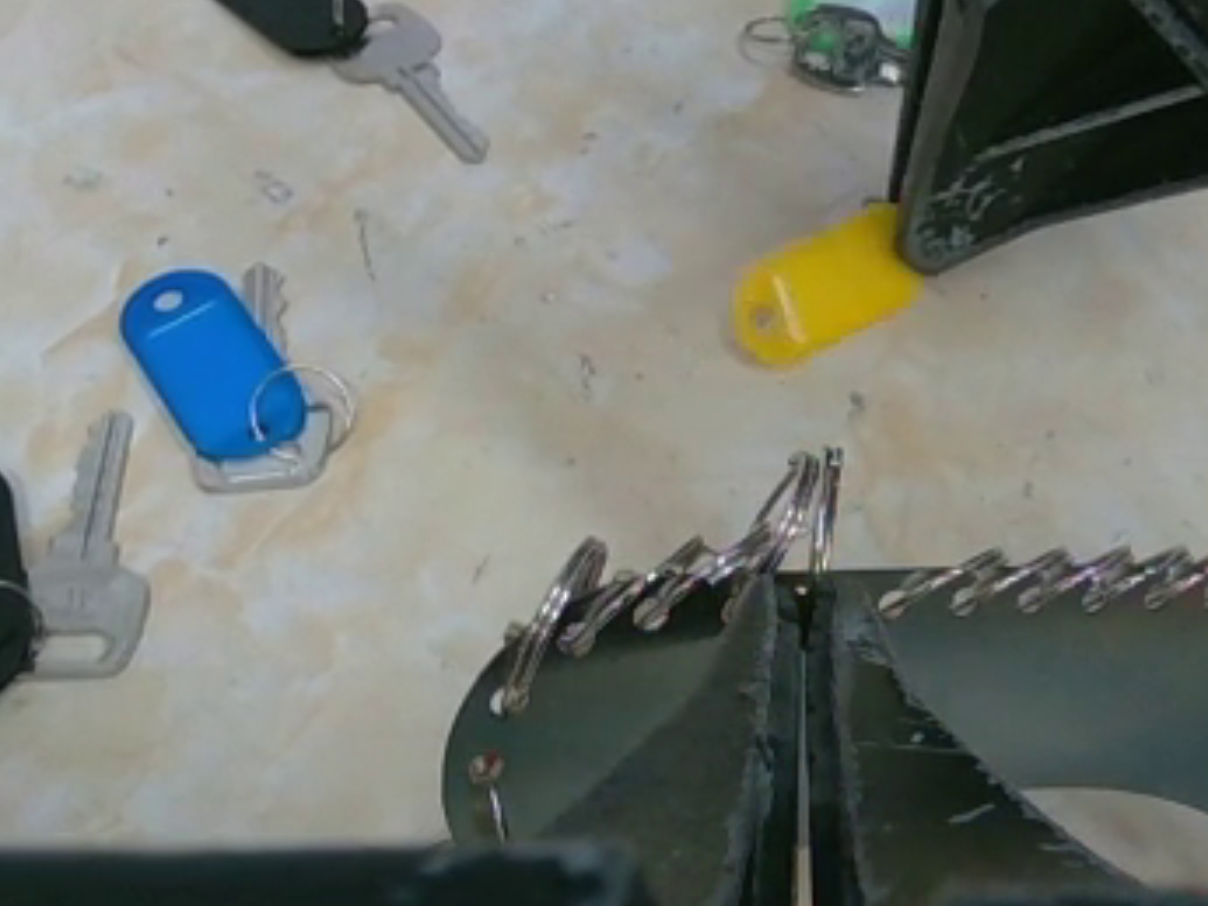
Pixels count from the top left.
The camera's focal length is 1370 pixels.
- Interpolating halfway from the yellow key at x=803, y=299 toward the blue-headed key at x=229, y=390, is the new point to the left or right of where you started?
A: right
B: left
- B
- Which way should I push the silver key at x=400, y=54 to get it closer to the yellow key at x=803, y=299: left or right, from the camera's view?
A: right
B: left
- A
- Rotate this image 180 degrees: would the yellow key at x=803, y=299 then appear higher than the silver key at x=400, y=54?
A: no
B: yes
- B
